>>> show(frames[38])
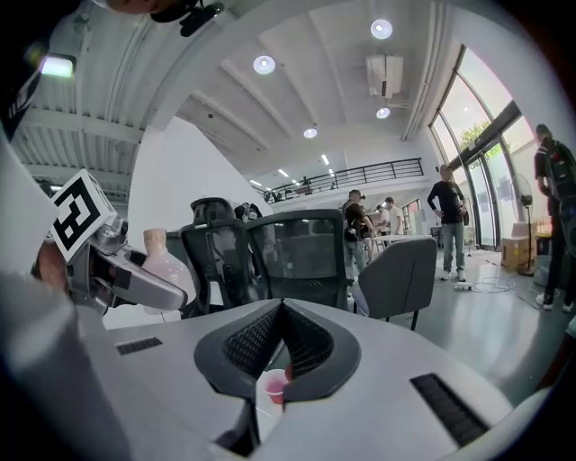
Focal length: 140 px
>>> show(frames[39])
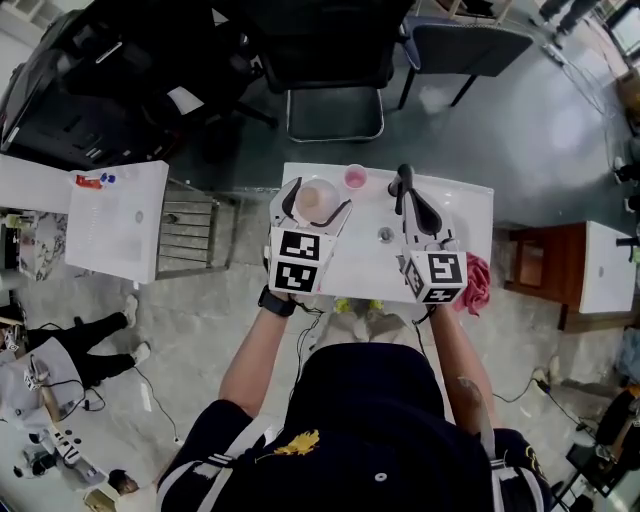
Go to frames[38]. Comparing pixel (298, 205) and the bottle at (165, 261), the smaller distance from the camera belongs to the bottle at (165, 261).
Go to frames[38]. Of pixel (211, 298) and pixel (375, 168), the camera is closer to pixel (211, 298).
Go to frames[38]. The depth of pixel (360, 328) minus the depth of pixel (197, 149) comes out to -2.07 meters.
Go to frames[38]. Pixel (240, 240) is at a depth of 0.74 meters.
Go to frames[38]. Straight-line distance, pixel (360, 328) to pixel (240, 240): 0.75 meters.
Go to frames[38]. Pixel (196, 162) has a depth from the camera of 2.11 meters.
